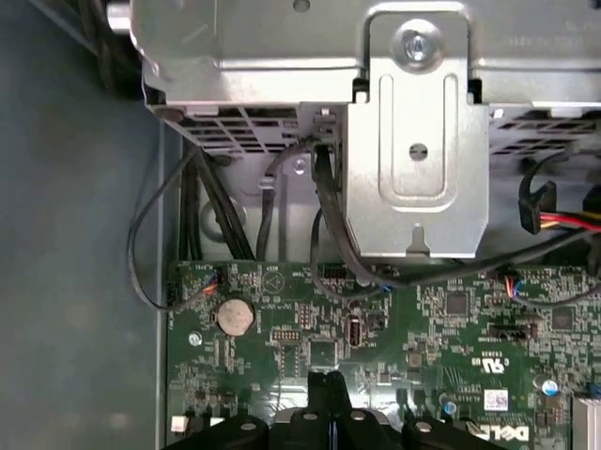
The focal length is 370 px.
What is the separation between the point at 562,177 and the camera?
0.714 ft

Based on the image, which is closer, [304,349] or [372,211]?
[372,211]

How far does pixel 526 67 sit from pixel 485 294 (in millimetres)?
124

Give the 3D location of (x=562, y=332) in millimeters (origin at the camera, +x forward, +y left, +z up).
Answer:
(203, -144, -57)

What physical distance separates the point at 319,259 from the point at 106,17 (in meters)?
0.15

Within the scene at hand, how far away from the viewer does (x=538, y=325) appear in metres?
0.20

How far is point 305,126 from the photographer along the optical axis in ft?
0.52

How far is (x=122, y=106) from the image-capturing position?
0.16 metres

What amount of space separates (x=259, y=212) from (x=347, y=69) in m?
0.12

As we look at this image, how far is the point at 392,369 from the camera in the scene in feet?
0.68

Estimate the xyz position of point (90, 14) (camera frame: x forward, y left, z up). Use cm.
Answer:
(11.8, 6.8, 6.9)

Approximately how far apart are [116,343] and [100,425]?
3.2 centimetres

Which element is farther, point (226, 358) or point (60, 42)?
point (226, 358)

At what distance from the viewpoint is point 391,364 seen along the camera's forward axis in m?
0.21

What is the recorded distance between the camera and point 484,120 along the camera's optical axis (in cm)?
12.6

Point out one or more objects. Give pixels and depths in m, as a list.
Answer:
- silver bracket [419,168]: 0.125 m
- coin battery [236,316]: 0.204 m

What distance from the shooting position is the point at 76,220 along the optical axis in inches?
5.24

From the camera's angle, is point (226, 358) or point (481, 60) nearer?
point (481, 60)
